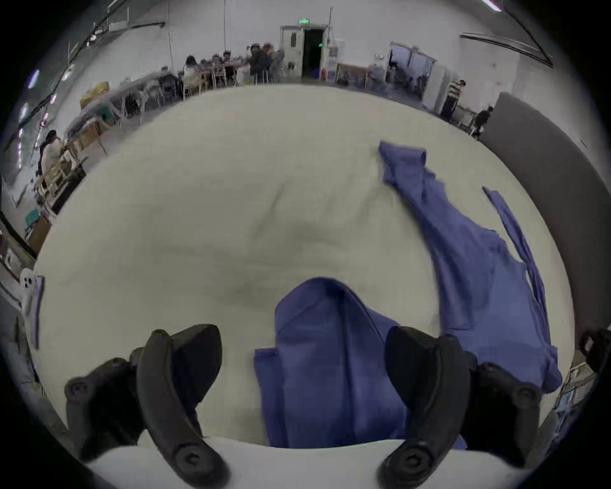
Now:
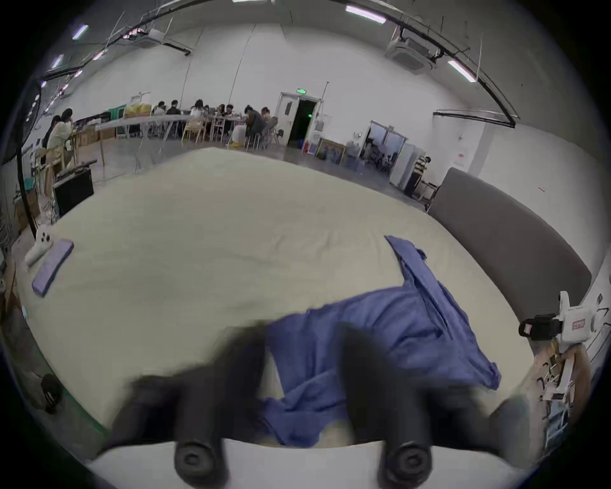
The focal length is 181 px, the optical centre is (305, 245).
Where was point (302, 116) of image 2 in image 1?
[311, 46]
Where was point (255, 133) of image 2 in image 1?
[261, 70]
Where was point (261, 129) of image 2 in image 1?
[268, 66]
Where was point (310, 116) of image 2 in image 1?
[321, 44]
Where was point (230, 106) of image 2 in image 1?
[227, 53]
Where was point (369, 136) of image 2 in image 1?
[392, 59]
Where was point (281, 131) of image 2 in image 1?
[291, 63]
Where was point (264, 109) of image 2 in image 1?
[267, 45]
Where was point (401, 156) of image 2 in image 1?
[431, 78]
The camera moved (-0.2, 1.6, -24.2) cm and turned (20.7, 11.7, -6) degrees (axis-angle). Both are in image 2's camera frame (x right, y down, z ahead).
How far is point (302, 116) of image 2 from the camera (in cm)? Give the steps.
Same point in image 1: (311, 46)
Lens distortion: too large to triangulate
Depth: about 592.3 cm
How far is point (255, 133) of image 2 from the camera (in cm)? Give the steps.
Same point in image 1: (261, 70)
Lens distortion: too large to triangulate
Depth: about 409.4 cm
